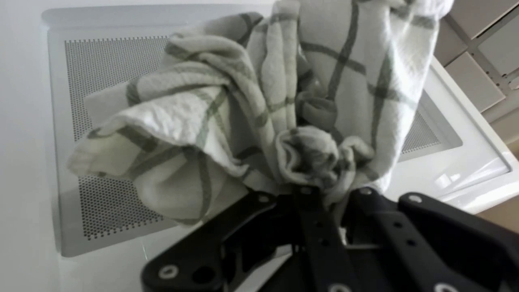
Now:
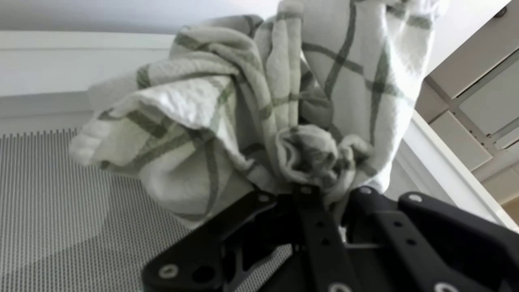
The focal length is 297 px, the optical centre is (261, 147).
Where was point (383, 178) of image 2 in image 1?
moved
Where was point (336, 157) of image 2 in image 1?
moved
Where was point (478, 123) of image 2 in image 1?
[495, 63]
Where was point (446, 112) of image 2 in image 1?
[464, 53]
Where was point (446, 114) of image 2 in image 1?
[464, 55]
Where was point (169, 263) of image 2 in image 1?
on the gripper
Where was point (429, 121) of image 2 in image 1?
[446, 64]
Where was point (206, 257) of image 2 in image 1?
on the gripper
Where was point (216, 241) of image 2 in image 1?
on the gripper
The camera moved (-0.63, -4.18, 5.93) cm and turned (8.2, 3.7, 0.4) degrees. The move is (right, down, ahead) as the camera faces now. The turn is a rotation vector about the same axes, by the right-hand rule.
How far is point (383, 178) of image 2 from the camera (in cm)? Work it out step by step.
In image 1: it moved, so can't triangulate
Depth ≈ 13.7 cm
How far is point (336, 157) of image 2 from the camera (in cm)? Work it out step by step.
In image 1: it moved, so can't triangulate
Depth ≈ 12.8 cm
